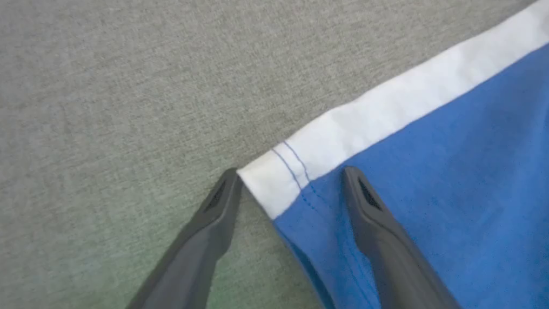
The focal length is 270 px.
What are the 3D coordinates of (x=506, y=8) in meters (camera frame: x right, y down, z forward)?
(0.104, -0.066, 0.112)

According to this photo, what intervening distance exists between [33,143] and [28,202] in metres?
0.02

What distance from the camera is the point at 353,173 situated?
0.312 ft

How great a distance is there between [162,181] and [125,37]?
0.204 feet

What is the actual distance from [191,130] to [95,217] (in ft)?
0.15

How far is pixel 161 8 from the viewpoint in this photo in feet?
0.36

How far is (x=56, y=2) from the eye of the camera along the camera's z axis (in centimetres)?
11.3

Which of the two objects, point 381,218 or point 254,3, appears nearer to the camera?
point 381,218

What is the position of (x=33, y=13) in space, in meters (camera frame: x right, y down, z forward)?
(-0.105, -0.061, 0.113)

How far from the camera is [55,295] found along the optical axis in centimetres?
8.9

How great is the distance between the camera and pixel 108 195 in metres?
0.10

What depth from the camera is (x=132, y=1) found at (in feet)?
0.37

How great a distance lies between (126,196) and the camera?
0.319 ft

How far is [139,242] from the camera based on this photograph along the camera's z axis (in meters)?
0.09

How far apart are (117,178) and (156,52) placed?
2.04 inches

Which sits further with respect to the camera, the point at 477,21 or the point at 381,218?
the point at 477,21

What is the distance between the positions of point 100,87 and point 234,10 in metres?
0.06

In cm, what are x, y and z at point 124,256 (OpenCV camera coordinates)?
(-5.3, 3.6, 9.3)

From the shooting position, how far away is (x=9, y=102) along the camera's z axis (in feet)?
0.34

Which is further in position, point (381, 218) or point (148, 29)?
point (148, 29)
